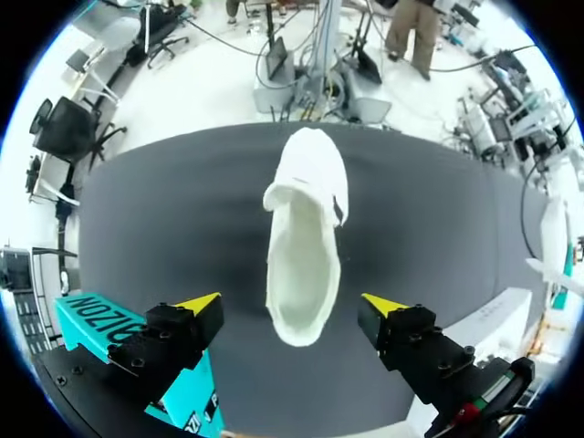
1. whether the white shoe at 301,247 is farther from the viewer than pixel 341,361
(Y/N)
N
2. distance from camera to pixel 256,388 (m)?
0.264 meters or so.
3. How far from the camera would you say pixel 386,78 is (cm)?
Approximately 120.3 centimeters.
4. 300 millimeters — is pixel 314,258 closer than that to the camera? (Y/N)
Y
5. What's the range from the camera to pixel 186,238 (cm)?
It's roughly 29.7 centimeters from the lens.
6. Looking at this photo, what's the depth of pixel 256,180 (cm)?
Pixel 256,180 sits about 30.5 centimeters away.
